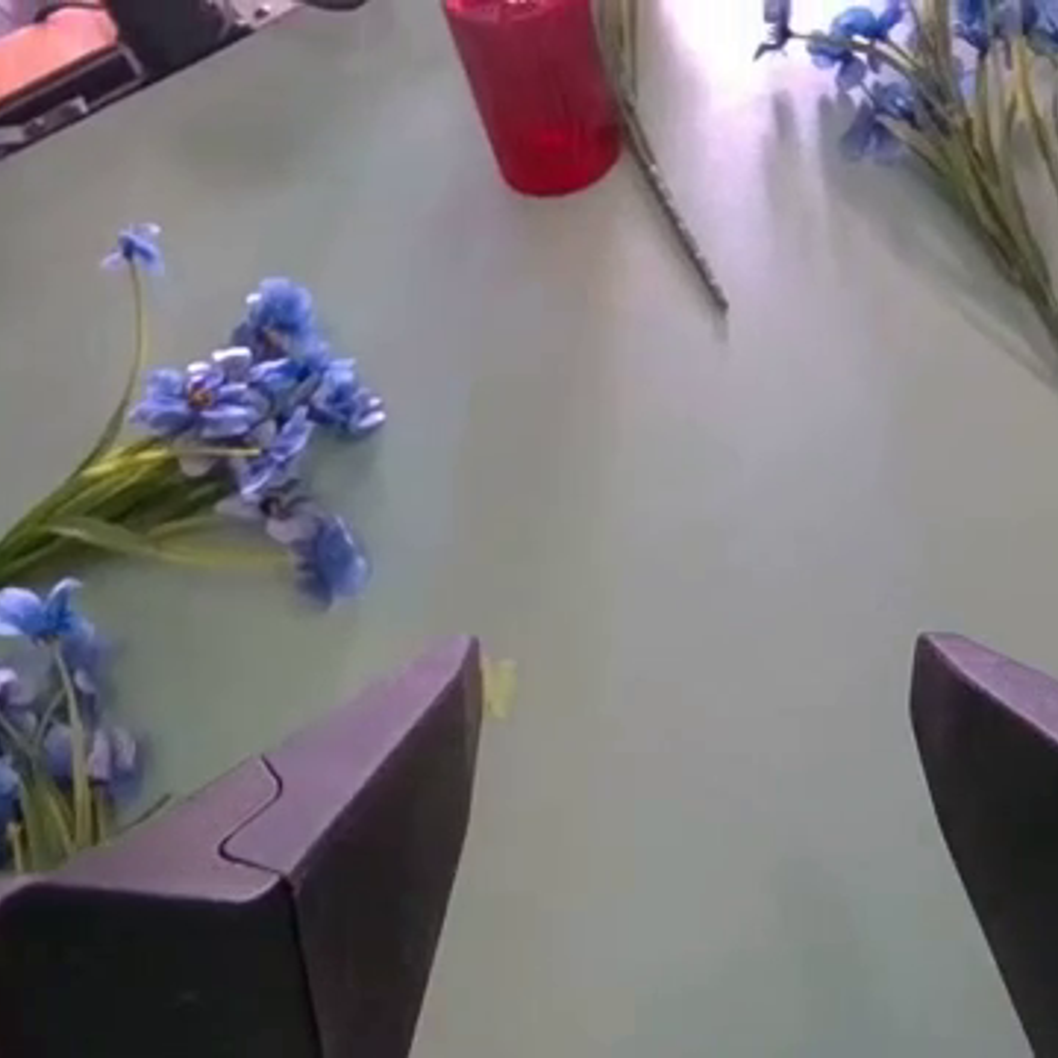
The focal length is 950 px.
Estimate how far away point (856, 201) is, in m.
0.404
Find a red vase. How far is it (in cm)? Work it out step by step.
Location: (539, 104)
Endpoints: (477, 104), (603, 72)
Apparent size = √((603 − 477)² + (104 − 72)²) = 130 px
True size ≈ 5.6 cm
Depth = focal length × true size / apparent size = 950 × 5.6 / 130 = 40.9 cm
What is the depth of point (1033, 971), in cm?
8.2
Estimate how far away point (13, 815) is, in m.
0.303
